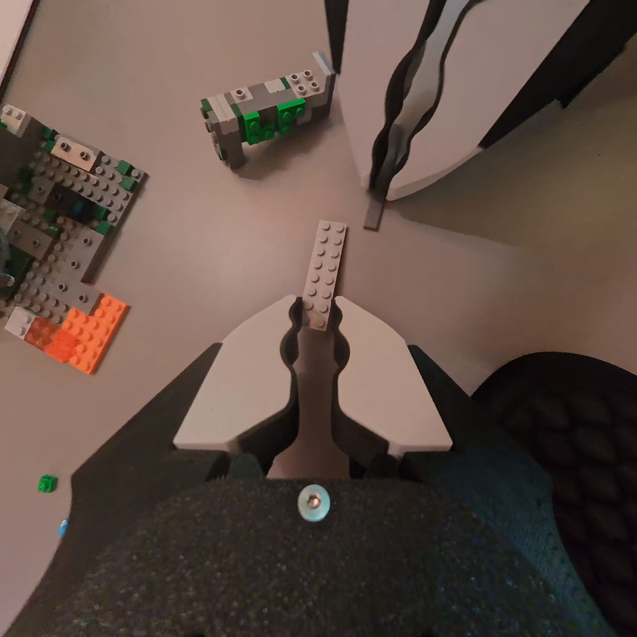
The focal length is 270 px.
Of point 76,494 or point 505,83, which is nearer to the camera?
point 505,83

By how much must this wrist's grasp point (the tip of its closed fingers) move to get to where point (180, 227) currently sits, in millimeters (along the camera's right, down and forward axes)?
(-86, -48, 26)

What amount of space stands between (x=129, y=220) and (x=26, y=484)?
0.576 feet

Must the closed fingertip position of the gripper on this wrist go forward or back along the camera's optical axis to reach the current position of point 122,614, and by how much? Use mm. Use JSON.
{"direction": "back", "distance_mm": 107}

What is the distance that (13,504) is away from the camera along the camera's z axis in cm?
16.4

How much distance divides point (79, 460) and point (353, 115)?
24.2 cm

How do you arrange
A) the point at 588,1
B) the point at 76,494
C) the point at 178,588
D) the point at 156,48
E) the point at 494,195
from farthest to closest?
the point at 156,48
the point at 494,195
the point at 76,494
the point at 588,1
the point at 178,588

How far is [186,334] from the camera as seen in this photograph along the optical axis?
16.3 cm

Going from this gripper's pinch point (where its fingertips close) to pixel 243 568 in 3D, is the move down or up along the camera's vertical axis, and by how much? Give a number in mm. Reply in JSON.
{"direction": "down", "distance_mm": 48}

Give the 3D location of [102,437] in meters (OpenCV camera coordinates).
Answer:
(-0.131, 0.072, 0.162)

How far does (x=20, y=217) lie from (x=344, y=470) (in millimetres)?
261

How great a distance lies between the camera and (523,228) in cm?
14.7

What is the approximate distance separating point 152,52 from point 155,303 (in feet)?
0.571

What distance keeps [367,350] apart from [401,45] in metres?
0.104

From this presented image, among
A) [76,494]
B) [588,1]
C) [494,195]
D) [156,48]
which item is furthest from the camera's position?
[156,48]

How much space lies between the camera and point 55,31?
0.193 meters

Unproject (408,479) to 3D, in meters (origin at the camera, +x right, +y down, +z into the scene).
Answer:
(0.021, 0.037, 0.061)

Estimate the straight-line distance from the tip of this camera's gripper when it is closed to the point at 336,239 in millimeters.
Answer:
39

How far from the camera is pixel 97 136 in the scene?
18.2 cm

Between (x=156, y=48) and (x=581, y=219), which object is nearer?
(x=581, y=219)

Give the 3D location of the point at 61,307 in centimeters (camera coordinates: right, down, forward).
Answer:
(-16.1, -0.7, 16.7)

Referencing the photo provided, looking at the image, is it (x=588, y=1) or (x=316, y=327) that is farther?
(x=316, y=327)

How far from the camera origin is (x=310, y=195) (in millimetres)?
162

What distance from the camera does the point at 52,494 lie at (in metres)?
0.162

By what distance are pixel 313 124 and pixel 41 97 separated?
19.8 cm

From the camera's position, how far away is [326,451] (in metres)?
0.148

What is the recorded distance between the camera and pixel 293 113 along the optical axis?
0.148 metres
